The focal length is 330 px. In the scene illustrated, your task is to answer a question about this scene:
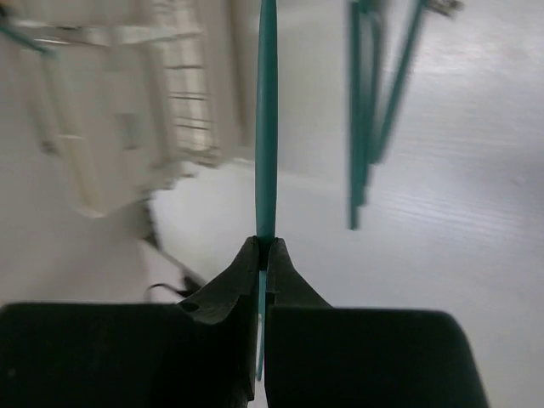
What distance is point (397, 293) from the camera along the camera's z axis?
29.3cm

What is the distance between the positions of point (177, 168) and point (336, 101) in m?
0.164

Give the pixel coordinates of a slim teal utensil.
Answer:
(266, 127)

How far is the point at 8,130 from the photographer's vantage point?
574 mm

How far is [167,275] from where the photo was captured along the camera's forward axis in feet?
2.248

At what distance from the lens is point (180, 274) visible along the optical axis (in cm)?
63.4

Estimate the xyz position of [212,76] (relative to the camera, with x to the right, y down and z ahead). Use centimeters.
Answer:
(-6.6, -12.5, 33.2)

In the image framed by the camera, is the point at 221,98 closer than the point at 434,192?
No

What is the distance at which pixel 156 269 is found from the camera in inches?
28.34

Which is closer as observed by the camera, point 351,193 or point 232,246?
point 351,193

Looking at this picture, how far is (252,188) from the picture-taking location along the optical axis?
0.386 metres

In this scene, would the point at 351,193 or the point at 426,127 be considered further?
the point at 351,193

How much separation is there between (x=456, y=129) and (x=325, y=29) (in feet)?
0.405

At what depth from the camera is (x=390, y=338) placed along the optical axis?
0.031 metres

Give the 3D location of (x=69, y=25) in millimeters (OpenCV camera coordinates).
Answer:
(-144, -120, 225)

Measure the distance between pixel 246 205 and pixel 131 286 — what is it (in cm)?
55.4

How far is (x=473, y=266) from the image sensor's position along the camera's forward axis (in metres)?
0.237

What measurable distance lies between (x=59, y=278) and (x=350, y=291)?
2.104ft
